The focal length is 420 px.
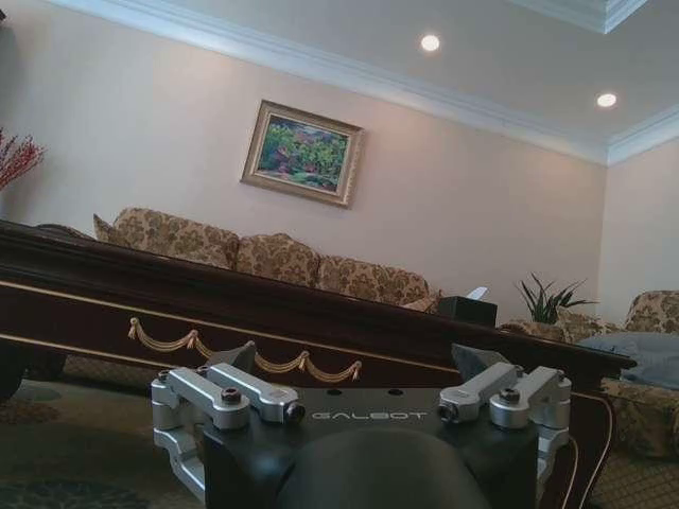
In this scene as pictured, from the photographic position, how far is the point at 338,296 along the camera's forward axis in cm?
81.4

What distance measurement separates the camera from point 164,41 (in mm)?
2993

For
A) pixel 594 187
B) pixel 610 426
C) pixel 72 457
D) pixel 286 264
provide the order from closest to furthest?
pixel 610 426 < pixel 72 457 < pixel 286 264 < pixel 594 187

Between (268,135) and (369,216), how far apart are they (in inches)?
37.59

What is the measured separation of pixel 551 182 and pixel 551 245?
54.0 centimetres

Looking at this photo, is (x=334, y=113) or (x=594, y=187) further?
(x=594, y=187)

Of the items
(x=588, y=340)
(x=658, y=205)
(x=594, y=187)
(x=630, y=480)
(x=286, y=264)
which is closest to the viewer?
(x=630, y=480)

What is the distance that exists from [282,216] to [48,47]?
6.497 ft

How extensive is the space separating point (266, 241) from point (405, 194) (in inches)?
46.01

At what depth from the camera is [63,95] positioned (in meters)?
2.80

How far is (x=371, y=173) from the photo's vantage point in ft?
10.38

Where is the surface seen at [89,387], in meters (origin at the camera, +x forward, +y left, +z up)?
(1.757, 1.046, -0.552)

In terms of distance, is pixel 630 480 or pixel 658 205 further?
pixel 658 205

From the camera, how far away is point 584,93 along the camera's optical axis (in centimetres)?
307.6

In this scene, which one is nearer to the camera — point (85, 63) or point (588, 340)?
point (588, 340)

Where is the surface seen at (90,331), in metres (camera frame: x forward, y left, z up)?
(0.752, 0.445, -0.133)

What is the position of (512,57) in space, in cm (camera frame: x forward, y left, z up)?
(286.2, -124.1, 139.9)

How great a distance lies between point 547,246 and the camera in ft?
11.05

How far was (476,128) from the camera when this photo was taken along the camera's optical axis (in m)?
3.40

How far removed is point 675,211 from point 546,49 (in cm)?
146.0

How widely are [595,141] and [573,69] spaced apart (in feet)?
3.29

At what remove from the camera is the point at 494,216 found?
3314mm

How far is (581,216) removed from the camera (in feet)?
11.40
